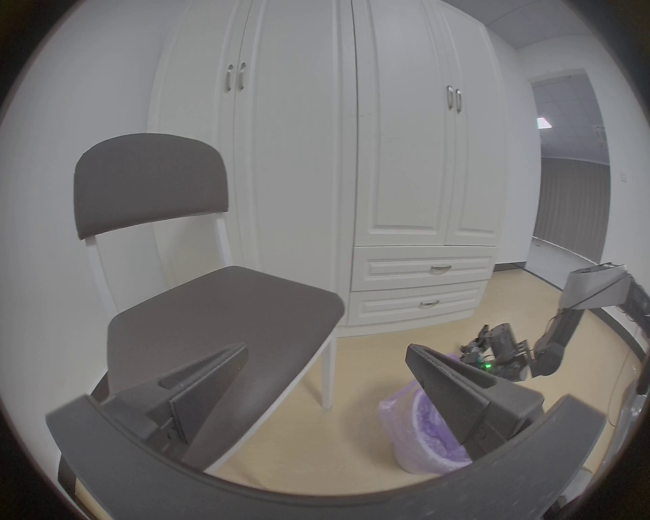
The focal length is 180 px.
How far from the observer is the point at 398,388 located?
1.725ft

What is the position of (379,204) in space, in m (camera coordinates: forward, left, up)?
(0.572, -0.188, 0.194)

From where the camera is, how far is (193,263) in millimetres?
588

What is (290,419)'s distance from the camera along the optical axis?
430 millimetres

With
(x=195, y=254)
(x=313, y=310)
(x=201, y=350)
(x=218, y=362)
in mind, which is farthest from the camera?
(x=195, y=254)

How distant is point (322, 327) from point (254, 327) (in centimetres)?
10.2

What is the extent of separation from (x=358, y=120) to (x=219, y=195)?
1.578 ft

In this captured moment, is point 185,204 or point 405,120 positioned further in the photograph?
point 405,120

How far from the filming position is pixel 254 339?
219 mm

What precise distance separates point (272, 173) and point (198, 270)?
18.35 inches

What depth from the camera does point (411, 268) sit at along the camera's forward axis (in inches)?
26.23

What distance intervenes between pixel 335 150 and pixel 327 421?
2.811ft

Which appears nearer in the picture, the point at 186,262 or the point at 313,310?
the point at 313,310

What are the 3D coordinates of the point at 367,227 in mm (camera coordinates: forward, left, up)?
(598, -151, 117)

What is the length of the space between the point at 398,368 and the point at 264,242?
2.345 feet

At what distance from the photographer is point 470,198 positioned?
0.578m

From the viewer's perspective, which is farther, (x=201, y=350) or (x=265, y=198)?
(x=265, y=198)

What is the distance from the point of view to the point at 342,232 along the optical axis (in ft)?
1.968

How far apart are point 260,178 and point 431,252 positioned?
692 mm

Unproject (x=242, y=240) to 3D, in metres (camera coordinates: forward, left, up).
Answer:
(0.585, 0.289, 0.071)

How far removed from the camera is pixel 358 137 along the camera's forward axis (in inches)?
19.11

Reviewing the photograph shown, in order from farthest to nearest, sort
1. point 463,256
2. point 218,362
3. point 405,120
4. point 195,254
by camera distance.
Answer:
point 463,256 → point 195,254 → point 405,120 → point 218,362

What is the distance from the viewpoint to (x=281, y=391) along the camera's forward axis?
0.559 ft
